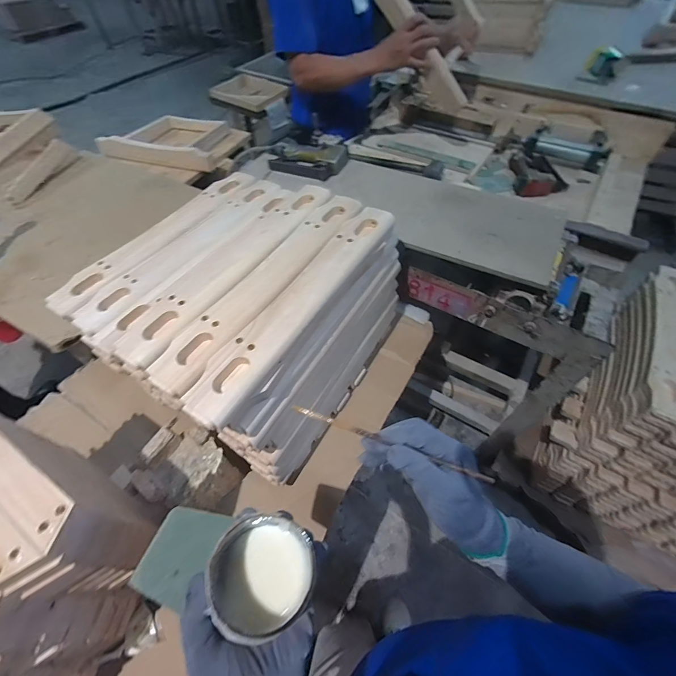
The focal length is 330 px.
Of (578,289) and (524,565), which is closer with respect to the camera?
(524,565)

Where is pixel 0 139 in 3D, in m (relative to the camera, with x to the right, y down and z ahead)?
(-1.210, -0.710, 1.198)

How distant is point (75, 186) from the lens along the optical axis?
122.1 centimetres

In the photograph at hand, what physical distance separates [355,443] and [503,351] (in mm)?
991

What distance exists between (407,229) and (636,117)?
0.940 meters

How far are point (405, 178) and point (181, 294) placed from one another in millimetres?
643

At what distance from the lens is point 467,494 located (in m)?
0.287

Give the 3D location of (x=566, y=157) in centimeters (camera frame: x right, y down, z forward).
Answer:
(79.9, -63.2, 117.1)

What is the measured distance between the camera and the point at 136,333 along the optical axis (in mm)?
490

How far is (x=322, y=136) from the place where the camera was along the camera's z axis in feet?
3.798

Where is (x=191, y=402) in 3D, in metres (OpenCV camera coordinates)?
(-0.182, 0.081, 0.418)

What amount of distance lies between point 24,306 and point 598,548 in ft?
6.286

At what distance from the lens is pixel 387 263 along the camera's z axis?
2.298ft

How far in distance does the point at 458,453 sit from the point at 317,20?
1.365m

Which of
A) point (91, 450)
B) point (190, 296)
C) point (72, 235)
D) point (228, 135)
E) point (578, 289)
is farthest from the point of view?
point (228, 135)

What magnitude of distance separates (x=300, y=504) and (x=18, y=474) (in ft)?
1.553

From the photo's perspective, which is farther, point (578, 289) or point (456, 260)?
point (578, 289)

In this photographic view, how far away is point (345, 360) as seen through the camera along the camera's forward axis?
706mm

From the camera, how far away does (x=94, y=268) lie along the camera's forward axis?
62.8cm

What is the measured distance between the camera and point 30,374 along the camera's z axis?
1847 millimetres

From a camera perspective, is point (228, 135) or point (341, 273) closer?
point (341, 273)

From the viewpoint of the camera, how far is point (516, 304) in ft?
2.479

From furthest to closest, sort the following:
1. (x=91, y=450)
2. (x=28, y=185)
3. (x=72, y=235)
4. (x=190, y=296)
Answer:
(x=28, y=185)
(x=72, y=235)
(x=91, y=450)
(x=190, y=296)
